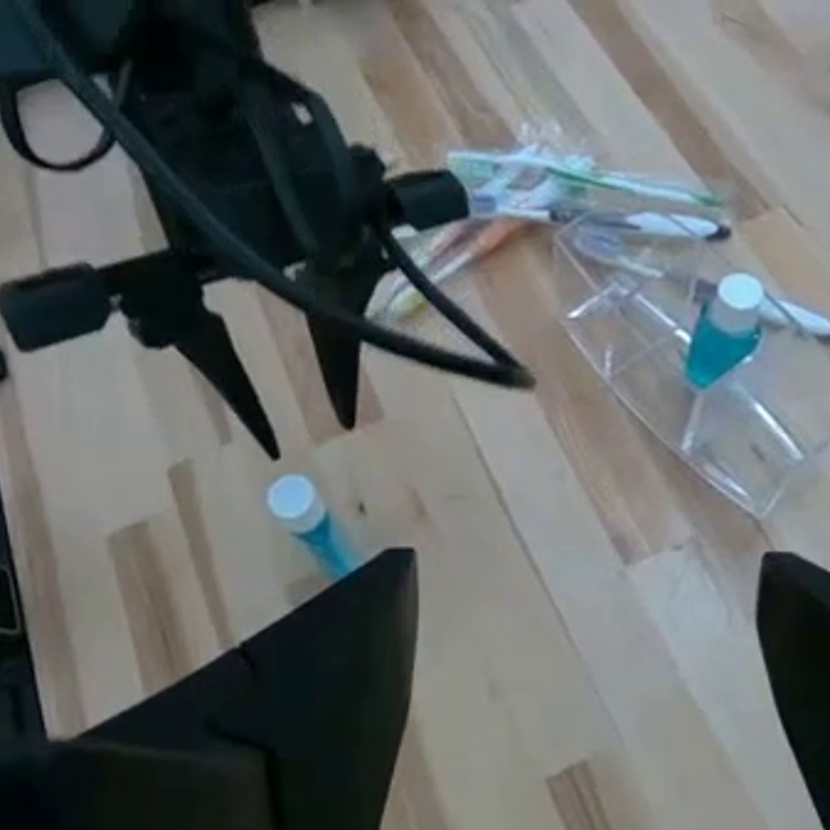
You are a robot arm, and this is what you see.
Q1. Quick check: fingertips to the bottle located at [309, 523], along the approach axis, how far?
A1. 24.6 centimeters.

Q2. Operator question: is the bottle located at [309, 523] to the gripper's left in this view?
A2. Yes.

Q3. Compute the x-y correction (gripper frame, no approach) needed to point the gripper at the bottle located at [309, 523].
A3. Left: 10.8 centimeters, down: 11.1 centimeters.

